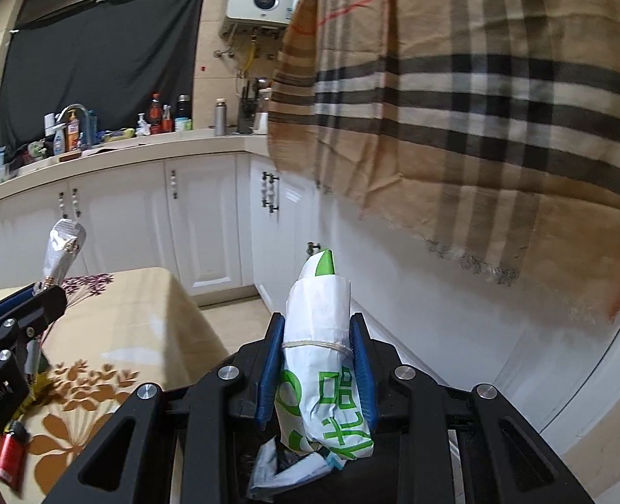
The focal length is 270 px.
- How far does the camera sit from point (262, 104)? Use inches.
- Estimated at 47.5 inches.
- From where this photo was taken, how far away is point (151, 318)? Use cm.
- Close to 27.6 centimeters.
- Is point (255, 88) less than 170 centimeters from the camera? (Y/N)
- Y
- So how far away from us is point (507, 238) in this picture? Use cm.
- 19.9 centimeters.
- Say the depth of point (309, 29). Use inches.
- Somewhere near 16.3 inches.
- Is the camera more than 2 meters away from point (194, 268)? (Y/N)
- N
